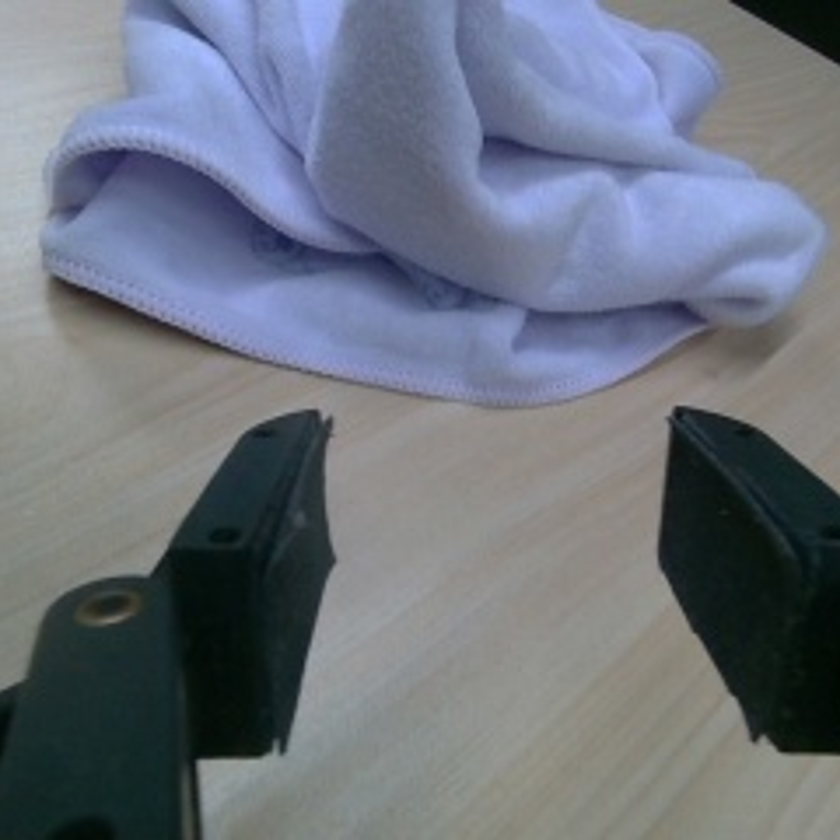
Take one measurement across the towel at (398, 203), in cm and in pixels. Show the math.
Real span: about 24.2 cm
Edges: (54, 203), (803, 203)
Span in pixels = 803 - 54 = 749 px
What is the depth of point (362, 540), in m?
0.19
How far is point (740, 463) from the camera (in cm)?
8.5
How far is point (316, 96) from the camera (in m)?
0.22
